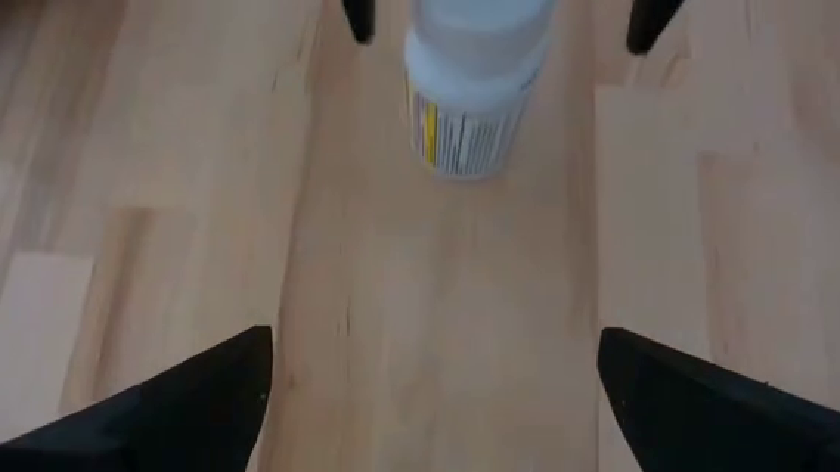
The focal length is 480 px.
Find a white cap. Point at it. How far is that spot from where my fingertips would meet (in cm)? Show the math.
Where the fingertips would meet: at (446, 352), depth: about 11.0 cm
White cap: at (484, 34), depth: about 14.0 cm
Ahead = object depth - fingertip depth = 14.0 - 11.0 = 3.0 cm
Right of the fingertips: about 1.4 cm
Down from the fingertips: about -8.8 cm
Distance = sqrt(ahead^2 + right^2 + down^2) = sqrt(3.0^2 + 1.4^2 + (-8.8)^2) = 9.4 cm
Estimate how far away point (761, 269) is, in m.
0.208
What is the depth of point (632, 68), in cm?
23.5
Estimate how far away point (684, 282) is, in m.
0.208
